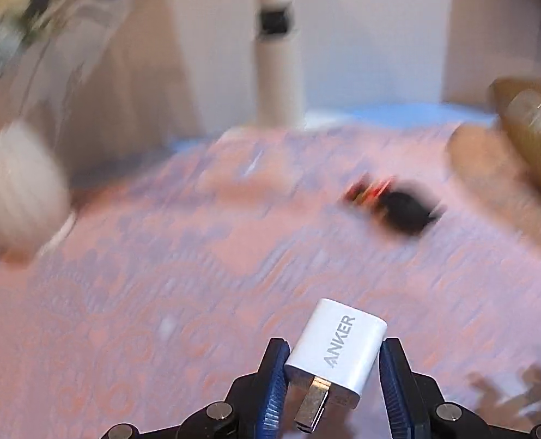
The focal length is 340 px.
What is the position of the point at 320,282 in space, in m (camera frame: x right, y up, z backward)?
(0.028, -0.037, -0.190)

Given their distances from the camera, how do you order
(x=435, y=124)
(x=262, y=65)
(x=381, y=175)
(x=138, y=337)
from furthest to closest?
(x=435, y=124)
(x=262, y=65)
(x=381, y=175)
(x=138, y=337)

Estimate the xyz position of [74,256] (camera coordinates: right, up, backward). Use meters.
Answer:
(-0.166, -0.025, -0.245)

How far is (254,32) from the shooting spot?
0.352 meters

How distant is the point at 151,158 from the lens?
1.307 feet

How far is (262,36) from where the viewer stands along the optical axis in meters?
0.284

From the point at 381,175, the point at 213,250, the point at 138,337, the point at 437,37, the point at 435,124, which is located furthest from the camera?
the point at 437,37

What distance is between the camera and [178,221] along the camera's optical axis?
25.8 centimetres

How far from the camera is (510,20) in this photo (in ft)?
1.120

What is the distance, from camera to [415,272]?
183mm

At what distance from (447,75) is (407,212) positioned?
1.086ft

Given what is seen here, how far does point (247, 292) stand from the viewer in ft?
0.633

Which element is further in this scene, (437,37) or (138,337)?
(437,37)

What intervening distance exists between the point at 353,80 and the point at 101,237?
344mm

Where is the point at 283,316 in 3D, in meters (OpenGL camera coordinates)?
(0.006, -0.052, -0.175)

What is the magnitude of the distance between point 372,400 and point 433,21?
0.449 meters

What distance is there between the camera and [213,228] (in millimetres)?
245

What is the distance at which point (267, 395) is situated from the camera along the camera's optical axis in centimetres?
8.0

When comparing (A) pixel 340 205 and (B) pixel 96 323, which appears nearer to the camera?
(B) pixel 96 323

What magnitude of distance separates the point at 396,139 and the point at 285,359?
10.11 inches

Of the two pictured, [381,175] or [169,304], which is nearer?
[169,304]

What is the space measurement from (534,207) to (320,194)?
0.585 feet

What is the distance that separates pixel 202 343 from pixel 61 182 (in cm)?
21.3
